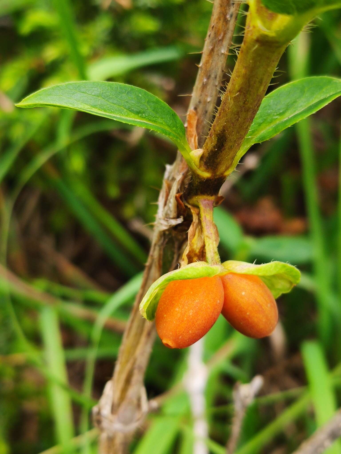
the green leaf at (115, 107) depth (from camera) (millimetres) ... 94
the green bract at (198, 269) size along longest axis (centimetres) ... 2
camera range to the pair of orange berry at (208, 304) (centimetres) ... 9
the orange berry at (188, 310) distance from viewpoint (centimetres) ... 9
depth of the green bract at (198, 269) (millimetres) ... 90
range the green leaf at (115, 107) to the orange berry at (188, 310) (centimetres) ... 3
